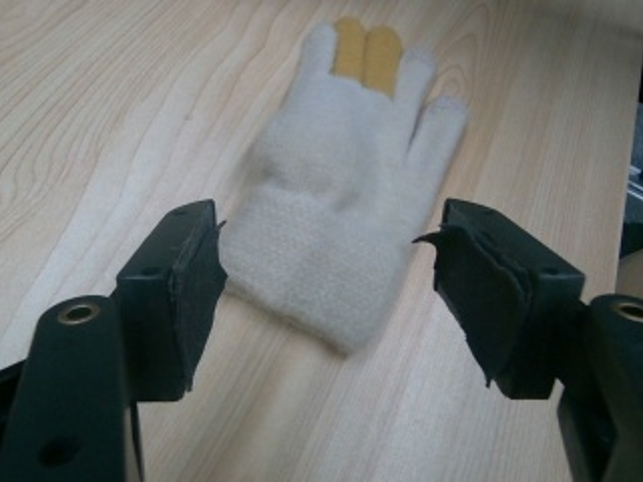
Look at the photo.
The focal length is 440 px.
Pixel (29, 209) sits eighteen centimetres from the camera.
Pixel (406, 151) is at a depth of twenty-four centimetres.
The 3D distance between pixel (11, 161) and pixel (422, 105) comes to twenty-two centimetres.
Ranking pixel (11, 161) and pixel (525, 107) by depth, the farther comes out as pixel (525, 107).
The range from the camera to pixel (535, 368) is eight centimetres.
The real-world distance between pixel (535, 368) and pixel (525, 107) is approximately twenty-four centimetres.
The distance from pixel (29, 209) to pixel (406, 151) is nineteen centimetres.
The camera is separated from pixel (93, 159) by twenty centimetres.
